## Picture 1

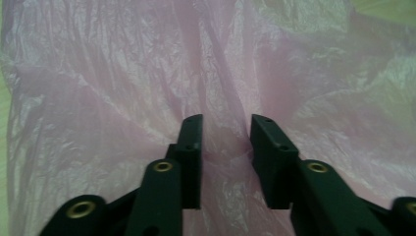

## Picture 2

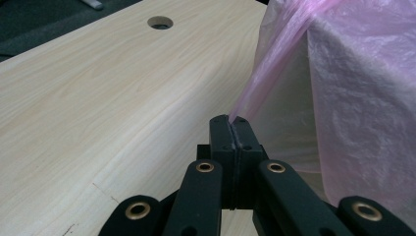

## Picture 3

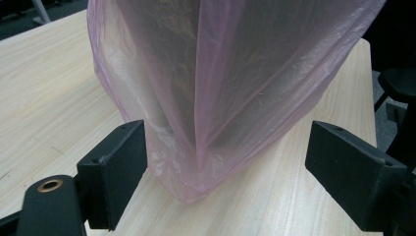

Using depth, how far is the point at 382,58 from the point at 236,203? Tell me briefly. About 137.6 cm apart.
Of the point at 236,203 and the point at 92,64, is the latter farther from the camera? yes
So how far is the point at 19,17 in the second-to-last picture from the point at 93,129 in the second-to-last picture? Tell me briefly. Best guess: 177.8 cm.
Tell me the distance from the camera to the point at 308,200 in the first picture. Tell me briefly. About 6.1 cm from the camera.
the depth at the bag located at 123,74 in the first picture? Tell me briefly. 14.0 cm from the camera.
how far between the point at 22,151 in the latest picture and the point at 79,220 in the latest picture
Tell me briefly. It's about 24.5 cm.
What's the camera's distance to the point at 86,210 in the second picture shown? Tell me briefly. Estimated at 20.7 cm.
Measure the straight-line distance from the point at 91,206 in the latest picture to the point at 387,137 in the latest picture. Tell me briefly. About 151.6 cm.
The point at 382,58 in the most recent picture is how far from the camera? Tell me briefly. It's roughly 114.7 cm from the lens.
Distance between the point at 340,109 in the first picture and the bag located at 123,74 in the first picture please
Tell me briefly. It's about 13.8 cm.
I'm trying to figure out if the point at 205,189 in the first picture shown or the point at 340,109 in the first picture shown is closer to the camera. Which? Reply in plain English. Going with the point at 205,189 in the first picture shown.
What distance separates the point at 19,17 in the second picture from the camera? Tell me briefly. Looks like 143.6 cm.
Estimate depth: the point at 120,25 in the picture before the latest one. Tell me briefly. Its depth is about 39.3 cm.
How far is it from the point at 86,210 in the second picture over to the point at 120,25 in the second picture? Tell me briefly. That's roughly 32.3 cm.
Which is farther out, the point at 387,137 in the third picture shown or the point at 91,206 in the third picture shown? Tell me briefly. It's the point at 387,137 in the third picture shown.
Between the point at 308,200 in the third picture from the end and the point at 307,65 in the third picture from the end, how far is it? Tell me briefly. ~11.8 cm
